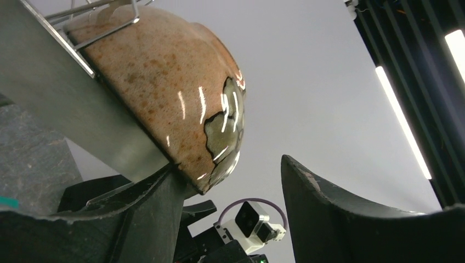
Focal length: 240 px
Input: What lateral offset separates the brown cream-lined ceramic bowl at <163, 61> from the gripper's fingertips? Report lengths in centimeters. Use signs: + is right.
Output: -2.9
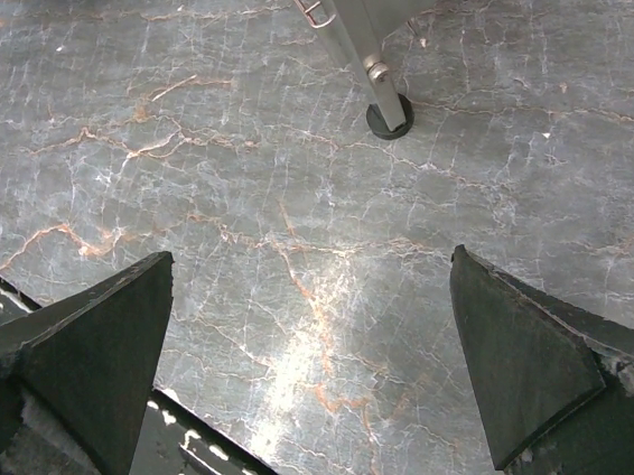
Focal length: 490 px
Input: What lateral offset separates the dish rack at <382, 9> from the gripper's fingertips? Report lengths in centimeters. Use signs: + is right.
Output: +2.7
